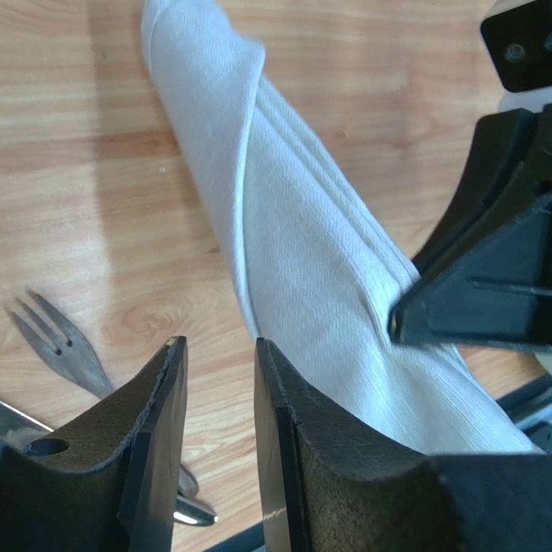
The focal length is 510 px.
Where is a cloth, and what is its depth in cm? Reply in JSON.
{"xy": [322, 269], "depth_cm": 18.5}
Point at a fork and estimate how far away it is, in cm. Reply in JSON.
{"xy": [67, 354], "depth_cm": 27.2}
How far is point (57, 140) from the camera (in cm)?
25.6
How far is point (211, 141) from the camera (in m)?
0.213
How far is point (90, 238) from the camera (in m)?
0.272
